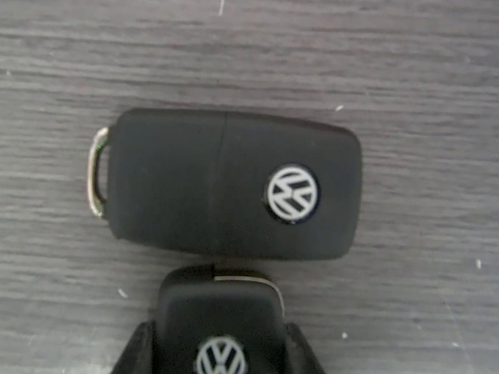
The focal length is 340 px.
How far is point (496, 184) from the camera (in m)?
0.096
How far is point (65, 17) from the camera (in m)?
0.093
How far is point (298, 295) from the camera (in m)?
0.097
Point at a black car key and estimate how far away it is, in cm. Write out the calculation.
Pixel: (221, 369)
Edges: (154, 356), (284, 357)
Size in pixels = sqrt((284 - 154)^2 + (357 - 356)^2) = 130 px
True size: about 3.1 cm
Depth = focal length * true size / size in pixels = 340 * 3.1 / 130 = 8.1 cm
